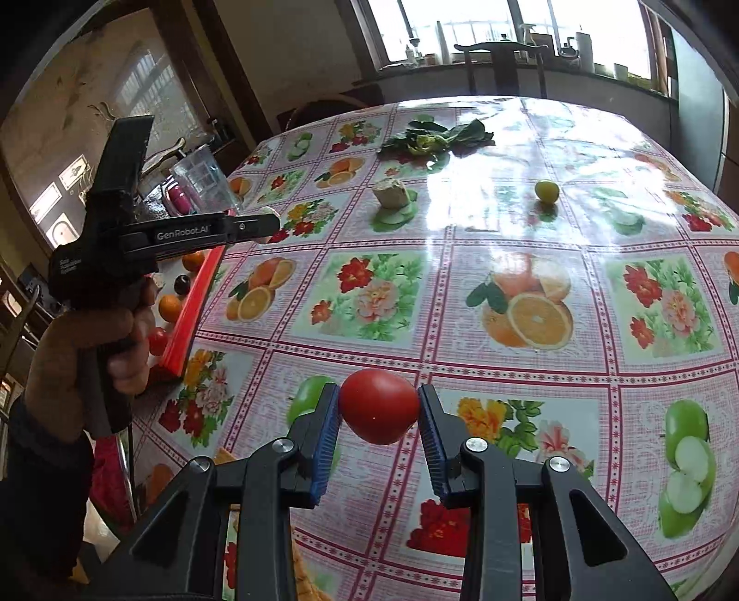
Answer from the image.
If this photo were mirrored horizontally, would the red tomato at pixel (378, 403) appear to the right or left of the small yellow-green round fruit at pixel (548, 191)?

right

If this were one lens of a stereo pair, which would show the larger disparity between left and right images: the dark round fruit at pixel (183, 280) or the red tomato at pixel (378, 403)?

the red tomato

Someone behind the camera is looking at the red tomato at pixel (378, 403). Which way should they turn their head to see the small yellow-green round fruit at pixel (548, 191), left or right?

right

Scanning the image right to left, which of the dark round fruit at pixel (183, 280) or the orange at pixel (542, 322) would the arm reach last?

the dark round fruit

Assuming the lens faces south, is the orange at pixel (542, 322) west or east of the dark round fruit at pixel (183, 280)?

west

